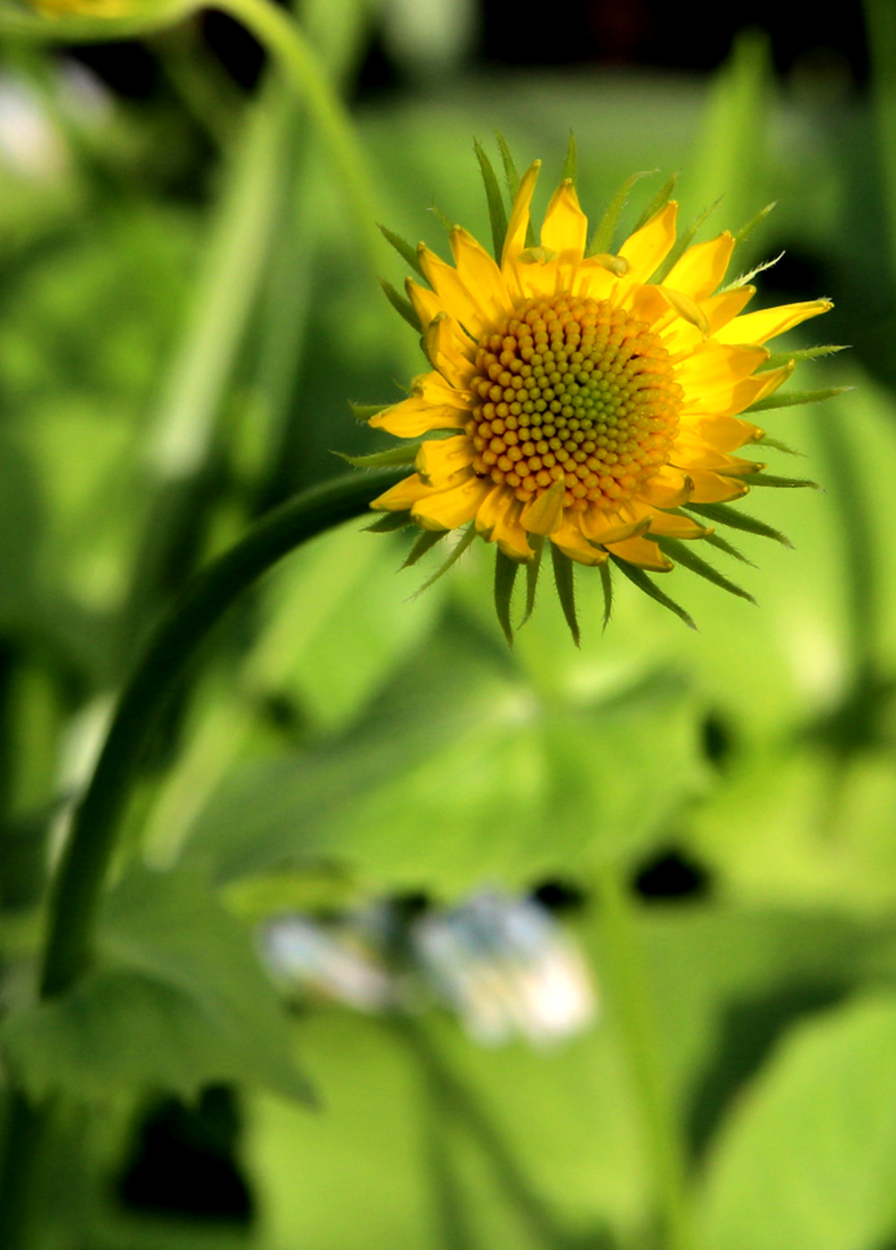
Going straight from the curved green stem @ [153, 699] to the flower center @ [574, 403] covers 6.8 cm.
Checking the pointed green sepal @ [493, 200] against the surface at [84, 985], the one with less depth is the pointed green sepal @ [493, 200].
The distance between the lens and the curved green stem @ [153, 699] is 25.0 cm.
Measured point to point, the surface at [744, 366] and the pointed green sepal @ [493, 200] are 3.5 cm apart.
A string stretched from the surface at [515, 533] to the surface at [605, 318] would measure 3.0 cm.
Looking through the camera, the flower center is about 22.9 cm away.
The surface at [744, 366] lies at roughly 22.1 cm from the camera.
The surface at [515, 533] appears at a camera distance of 22.1 cm.
